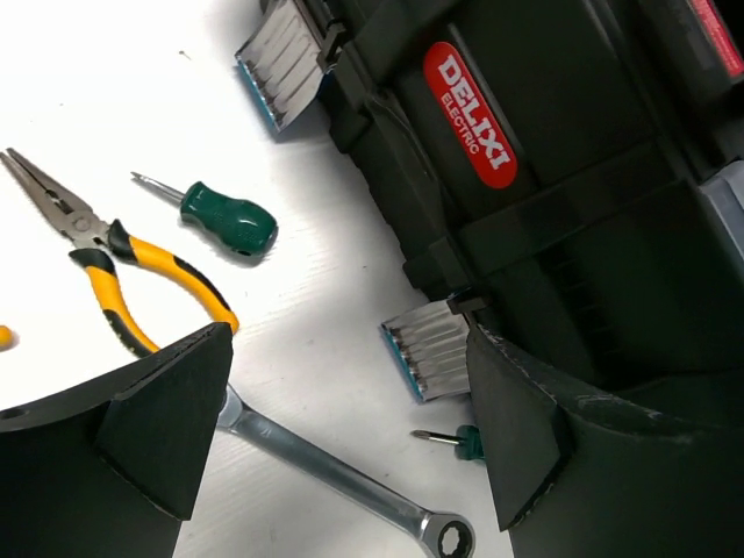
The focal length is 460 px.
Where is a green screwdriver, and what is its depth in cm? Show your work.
Position in the image: (227, 217)
Endpoints: (133, 172), (273, 242)
Size in the image = √((273 - 133)² + (242 - 172)²) = 157 px
True size ≈ 9.8 cm
Distance = focal length · true size / size in the image = 460 · 9.8 / 157 = 28.7 cm
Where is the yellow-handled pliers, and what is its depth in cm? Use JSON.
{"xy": [128, 256], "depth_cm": 27.1}
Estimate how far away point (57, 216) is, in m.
0.26
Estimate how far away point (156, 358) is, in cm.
10.9
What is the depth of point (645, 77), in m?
0.17
